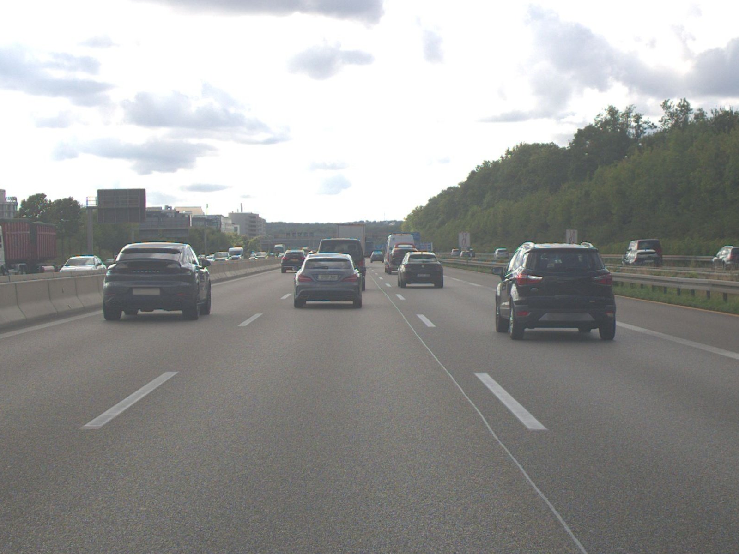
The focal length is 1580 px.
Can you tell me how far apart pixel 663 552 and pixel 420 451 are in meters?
4.10

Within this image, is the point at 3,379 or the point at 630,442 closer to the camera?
the point at 630,442

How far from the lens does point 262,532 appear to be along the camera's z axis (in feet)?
28.2

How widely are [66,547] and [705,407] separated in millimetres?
8613

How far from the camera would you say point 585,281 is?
24.9 m

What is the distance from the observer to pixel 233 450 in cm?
1188

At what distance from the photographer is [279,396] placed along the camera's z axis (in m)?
16.2

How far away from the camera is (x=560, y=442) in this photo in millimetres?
12512

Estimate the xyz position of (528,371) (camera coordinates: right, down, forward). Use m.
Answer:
(1.95, 1.15, 19.45)

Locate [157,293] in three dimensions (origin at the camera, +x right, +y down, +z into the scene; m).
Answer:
(-4.17, 0.34, 31.18)

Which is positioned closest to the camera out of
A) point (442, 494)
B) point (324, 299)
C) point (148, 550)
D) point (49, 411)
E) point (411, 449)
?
point (148, 550)

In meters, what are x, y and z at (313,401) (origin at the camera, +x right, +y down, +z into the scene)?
(-0.56, 1.24, 15.79)

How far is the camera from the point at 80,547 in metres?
8.08

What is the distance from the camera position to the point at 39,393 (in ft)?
54.1

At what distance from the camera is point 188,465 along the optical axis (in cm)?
1113

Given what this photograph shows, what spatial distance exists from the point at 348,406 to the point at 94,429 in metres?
2.86

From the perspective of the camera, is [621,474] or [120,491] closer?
[120,491]

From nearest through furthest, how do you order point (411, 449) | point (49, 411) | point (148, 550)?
point (148, 550) < point (411, 449) < point (49, 411)

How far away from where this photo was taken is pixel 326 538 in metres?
8.39

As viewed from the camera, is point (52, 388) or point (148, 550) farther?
point (52, 388)

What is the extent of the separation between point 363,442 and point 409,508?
3155 millimetres

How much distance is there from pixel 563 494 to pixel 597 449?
2300 mm

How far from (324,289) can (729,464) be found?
28.6 meters
